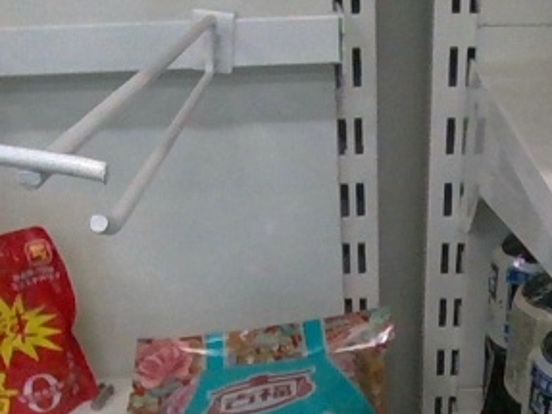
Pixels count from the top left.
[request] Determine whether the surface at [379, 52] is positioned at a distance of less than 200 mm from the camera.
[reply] no
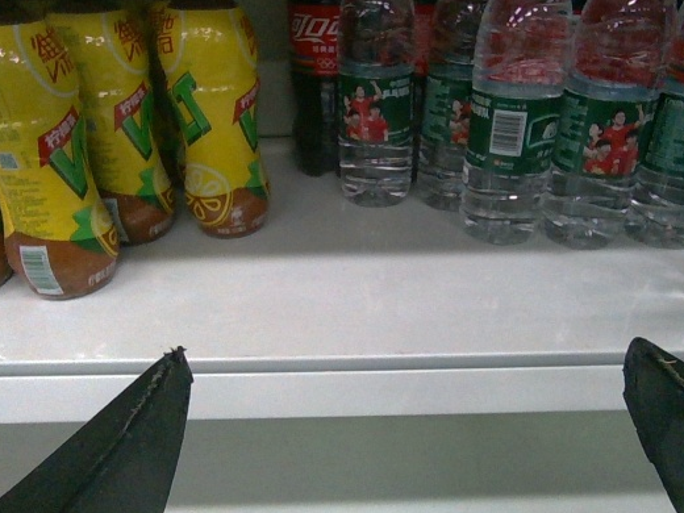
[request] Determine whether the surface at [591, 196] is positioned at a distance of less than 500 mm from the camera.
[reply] yes
